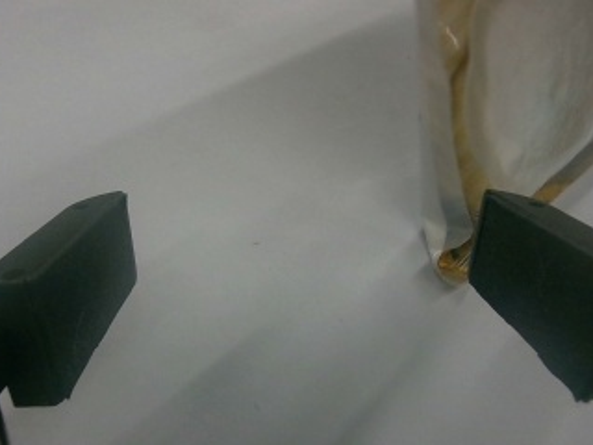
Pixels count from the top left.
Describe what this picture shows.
Two dark gripper fingers are held open over a plain pale surface, with a white and gold bag partly in view at the upper right.
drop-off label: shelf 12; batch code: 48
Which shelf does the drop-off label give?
Shelf 12
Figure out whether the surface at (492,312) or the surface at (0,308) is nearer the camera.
Looks like the surface at (0,308).
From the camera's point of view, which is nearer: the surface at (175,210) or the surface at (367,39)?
the surface at (175,210)
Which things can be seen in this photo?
A shiny white and gold bag, a pale surface, and two dark gripper fingers are in view.
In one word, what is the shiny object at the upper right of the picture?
Bag
